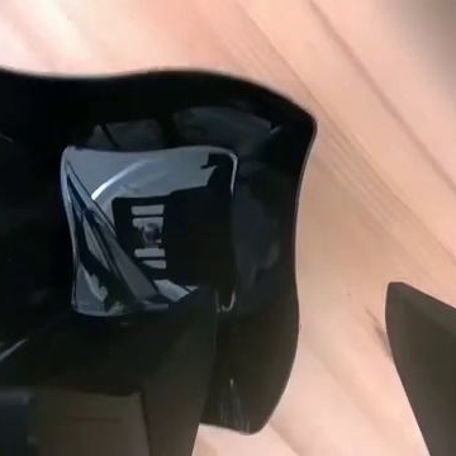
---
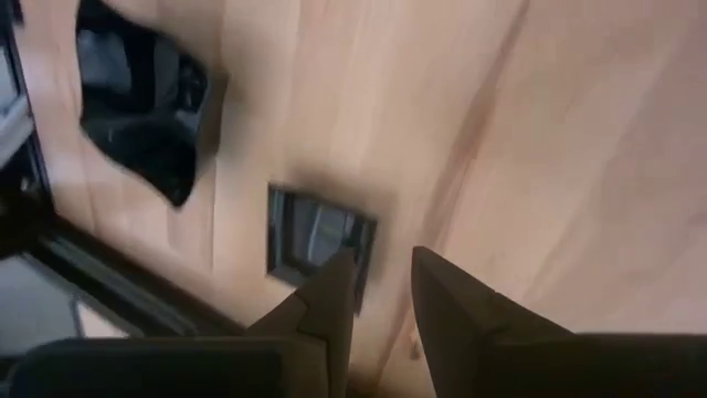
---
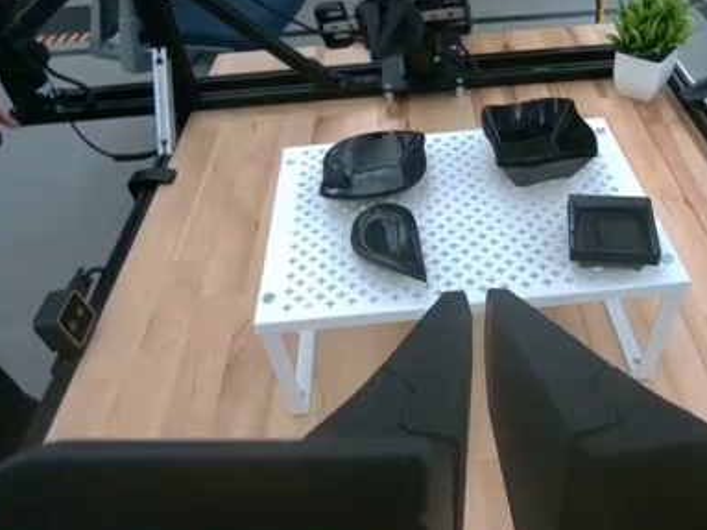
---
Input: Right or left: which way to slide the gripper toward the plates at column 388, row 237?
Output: Left
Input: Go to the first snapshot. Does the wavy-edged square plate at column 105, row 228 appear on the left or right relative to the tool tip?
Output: Left
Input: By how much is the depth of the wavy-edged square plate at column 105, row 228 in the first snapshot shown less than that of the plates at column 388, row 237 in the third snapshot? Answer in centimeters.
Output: 32.5 cm
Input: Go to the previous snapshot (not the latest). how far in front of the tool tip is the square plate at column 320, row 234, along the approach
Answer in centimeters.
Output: Approx. 8.1 cm
